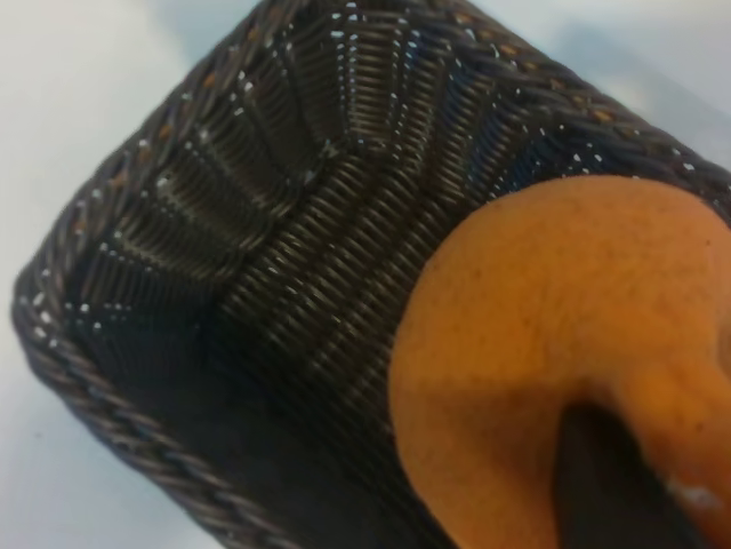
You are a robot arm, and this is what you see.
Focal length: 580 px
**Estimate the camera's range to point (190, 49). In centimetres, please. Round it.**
Its depth is about 37 cm.

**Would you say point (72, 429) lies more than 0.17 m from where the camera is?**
yes

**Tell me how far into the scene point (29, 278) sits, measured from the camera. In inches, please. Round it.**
9 in, roughly.

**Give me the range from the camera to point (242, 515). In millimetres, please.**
Maybe 198 mm.

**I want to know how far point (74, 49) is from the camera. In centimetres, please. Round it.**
Roughly 37 cm.

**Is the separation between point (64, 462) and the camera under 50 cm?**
yes

